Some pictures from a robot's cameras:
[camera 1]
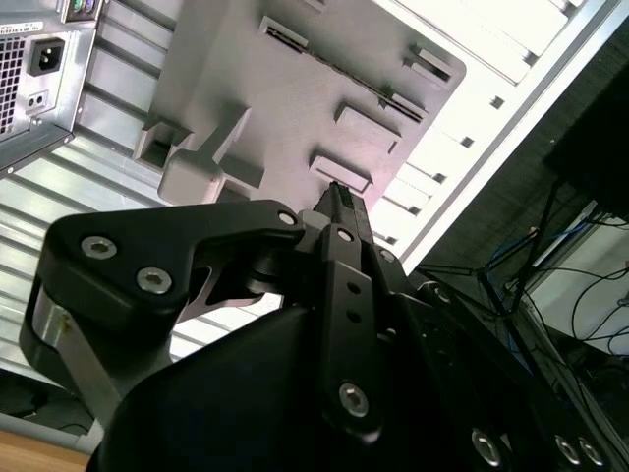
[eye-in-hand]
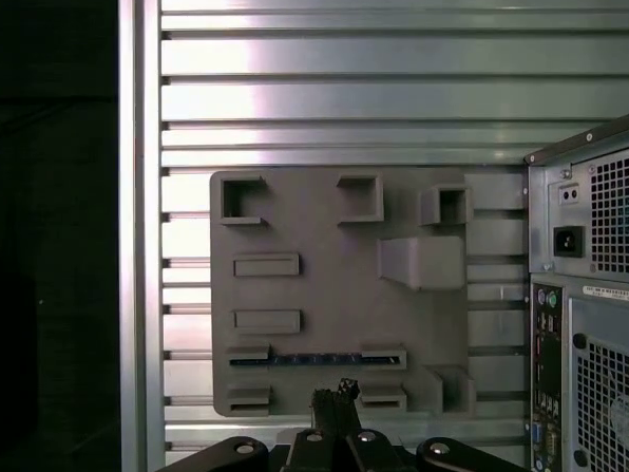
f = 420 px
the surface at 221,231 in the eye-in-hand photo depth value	353 mm
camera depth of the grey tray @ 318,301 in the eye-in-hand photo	354 mm
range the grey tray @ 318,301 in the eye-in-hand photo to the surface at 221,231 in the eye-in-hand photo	103 mm
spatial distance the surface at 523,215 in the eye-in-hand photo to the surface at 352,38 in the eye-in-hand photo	216 mm
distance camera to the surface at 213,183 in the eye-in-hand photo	348 mm
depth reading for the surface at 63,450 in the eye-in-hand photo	1144 mm
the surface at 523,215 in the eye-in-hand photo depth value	368 mm
